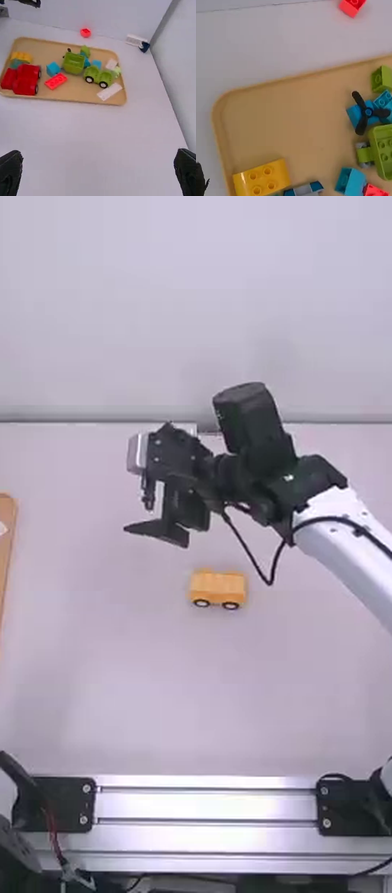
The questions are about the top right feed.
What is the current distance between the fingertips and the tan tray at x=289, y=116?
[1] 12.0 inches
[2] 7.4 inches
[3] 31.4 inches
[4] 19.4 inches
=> [2]
